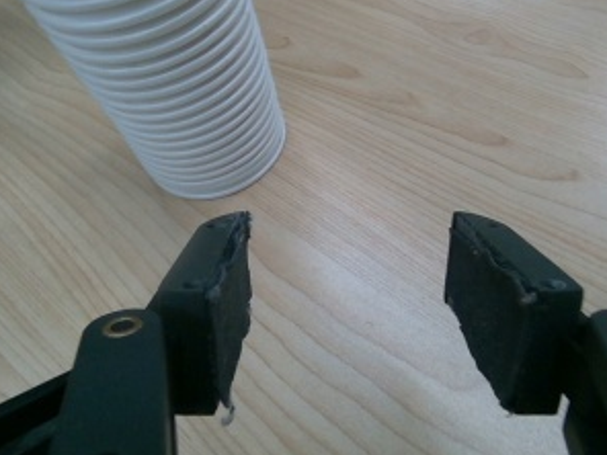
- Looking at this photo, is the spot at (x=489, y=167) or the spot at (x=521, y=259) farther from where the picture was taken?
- The spot at (x=489, y=167)
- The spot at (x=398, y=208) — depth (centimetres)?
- 19.4 cm
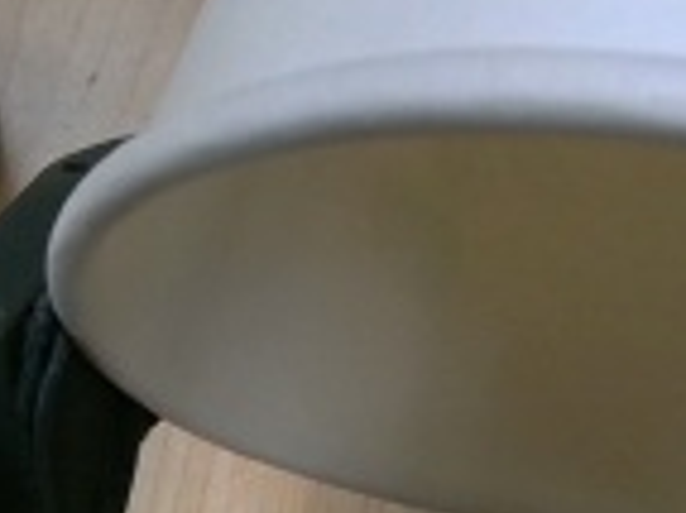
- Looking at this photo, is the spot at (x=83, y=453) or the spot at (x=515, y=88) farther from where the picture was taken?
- The spot at (x=83, y=453)
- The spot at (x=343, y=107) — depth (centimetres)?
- 5.0 cm
